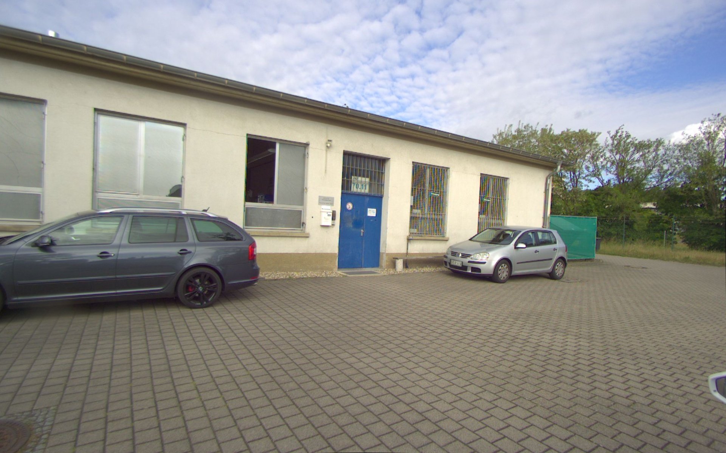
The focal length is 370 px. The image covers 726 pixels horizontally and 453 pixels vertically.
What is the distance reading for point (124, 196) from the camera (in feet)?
25.1

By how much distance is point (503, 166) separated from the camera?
13999mm

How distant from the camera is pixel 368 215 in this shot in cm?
1119

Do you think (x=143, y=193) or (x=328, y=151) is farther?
(x=328, y=151)

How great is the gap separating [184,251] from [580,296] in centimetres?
782

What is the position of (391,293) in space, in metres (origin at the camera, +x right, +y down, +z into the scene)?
(0.51, 1.23, 7.42)

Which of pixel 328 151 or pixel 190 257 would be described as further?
pixel 328 151

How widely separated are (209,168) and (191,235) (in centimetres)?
312

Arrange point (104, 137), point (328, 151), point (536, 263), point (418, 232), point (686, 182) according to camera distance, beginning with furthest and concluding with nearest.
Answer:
point (686, 182) → point (418, 232) → point (536, 263) → point (328, 151) → point (104, 137)

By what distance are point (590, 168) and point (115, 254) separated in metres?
44.3

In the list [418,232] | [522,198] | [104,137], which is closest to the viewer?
[104,137]

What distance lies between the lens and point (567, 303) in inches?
282

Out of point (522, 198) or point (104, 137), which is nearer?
point (104, 137)

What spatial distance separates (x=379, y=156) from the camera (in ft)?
36.9

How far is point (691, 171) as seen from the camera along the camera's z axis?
31371 millimetres

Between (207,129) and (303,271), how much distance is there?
12.8 feet

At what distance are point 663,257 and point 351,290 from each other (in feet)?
66.1

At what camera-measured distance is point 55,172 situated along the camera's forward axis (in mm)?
6931

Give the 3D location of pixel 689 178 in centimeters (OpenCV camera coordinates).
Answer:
(2743, -411, 3154)

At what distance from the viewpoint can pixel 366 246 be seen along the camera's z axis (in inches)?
442

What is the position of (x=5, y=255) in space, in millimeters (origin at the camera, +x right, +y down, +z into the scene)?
(-4425, 307, 4570)

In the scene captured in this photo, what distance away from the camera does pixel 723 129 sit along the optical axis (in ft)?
104

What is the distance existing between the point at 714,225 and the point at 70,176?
43.4 meters
